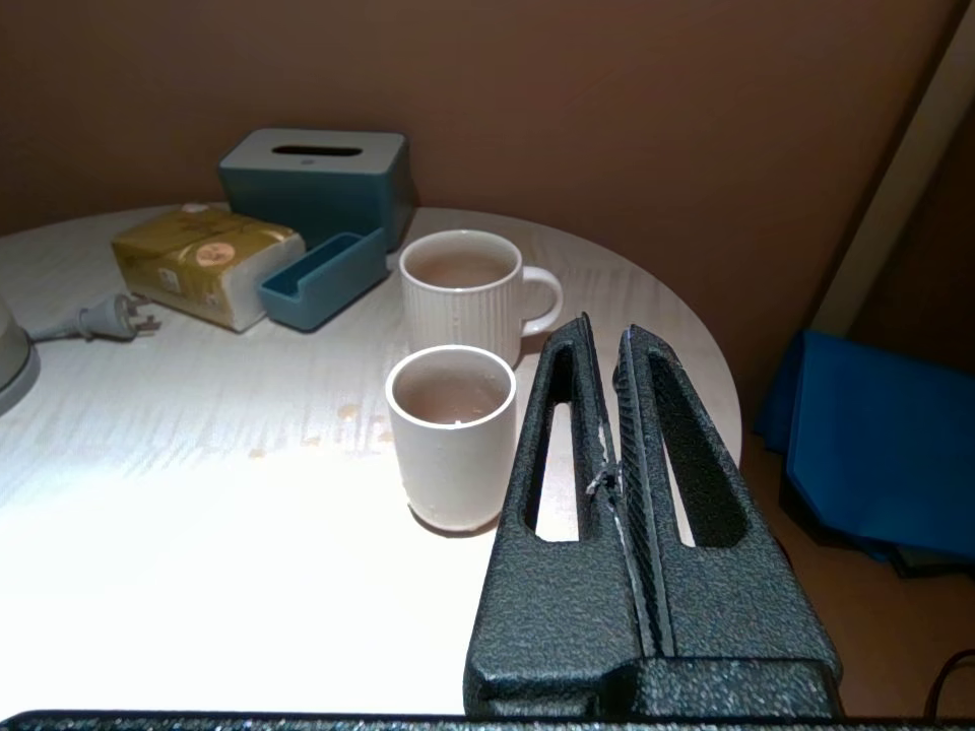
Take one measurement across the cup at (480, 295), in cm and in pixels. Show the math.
Physical span ~ 13.1 cm
Edge pixels: (402, 283), (561, 308)
Span in the image = sqrt((561 - 402)**2 + (308 - 283)**2) = 161 px
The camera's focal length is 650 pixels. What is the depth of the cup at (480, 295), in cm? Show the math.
Depth = focal length * physical span / span in the image = 650 * 13.1 / 161 = 52.9 cm
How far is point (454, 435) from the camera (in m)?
0.34
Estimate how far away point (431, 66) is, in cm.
68.1
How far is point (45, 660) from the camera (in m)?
0.35
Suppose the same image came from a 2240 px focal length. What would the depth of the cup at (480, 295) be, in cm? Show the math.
Depth = focal length * physical span / span in the image = 2240 * 13.1 / 161 = 182.3 cm
